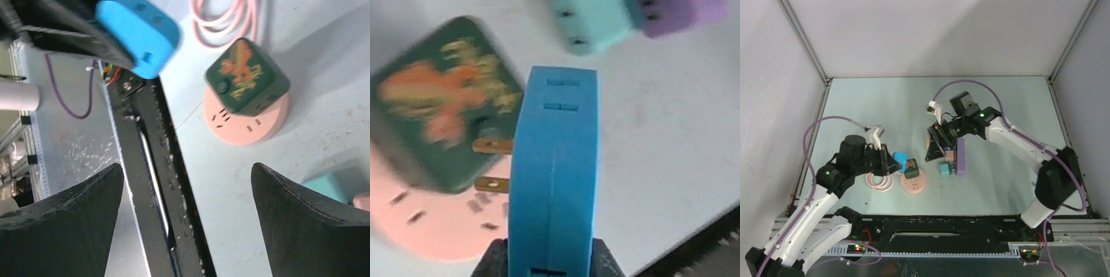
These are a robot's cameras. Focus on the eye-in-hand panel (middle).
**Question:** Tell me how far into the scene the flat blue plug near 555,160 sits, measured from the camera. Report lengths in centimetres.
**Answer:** 10.2 centimetres

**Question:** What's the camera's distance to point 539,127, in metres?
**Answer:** 0.108 metres

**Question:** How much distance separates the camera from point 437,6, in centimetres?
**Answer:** 30.6 centimetres

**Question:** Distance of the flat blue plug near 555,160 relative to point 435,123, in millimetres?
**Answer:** 118 millimetres

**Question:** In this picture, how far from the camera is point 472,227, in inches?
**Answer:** 11.0 inches

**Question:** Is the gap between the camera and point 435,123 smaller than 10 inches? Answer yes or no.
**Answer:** yes

